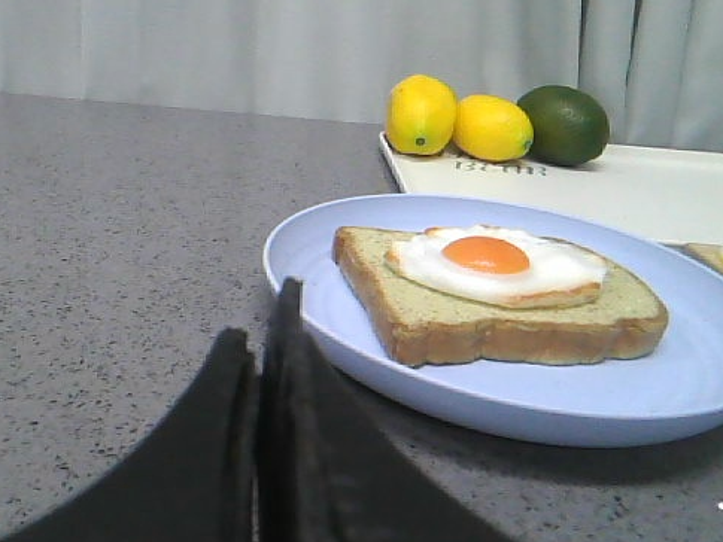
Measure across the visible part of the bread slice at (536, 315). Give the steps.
True size ≈ 13.7 cm
Edge pixels: (354, 291), (662, 333)
Apparent size = √((662 - 354)² + (333 - 291)²) = 311 px
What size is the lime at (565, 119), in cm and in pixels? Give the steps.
True size ≈ 7.3 cm
Edge pixels: (556, 86), (577, 165)
Apparent size = √((577 - 556)² + (165 - 86)²) = 82 px
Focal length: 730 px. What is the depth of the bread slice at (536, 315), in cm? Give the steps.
Distance = focal length × true size / apparent size = 730 × 13.7 / 311 = 32.2 cm
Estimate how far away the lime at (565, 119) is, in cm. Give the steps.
Distance = focal length × true size / apparent size = 730 × 7.3 / 82 = 65.0 cm
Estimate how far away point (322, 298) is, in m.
0.36
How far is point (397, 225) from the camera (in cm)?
43.4
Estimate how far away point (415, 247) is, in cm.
36.4
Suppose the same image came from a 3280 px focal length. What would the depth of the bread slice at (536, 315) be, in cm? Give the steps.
Distance = focal length × true size / apparent size = 3280 × 13.7 / 311 = 144.5 cm
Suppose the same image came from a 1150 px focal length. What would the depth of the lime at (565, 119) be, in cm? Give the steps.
Distance = focal length × true size / apparent size = 1150 × 7.3 / 82 = 102.4 cm
